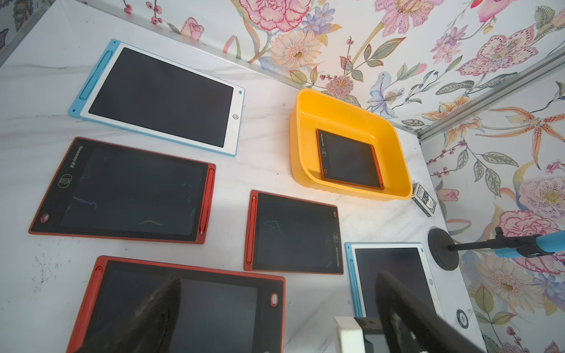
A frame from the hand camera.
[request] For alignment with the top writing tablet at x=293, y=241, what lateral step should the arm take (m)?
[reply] Approximately 0.027 m right.
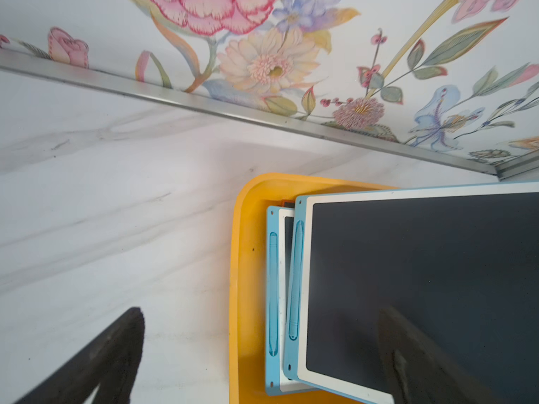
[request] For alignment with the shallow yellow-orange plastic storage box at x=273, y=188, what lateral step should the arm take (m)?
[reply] Approximately 0.014 m right.
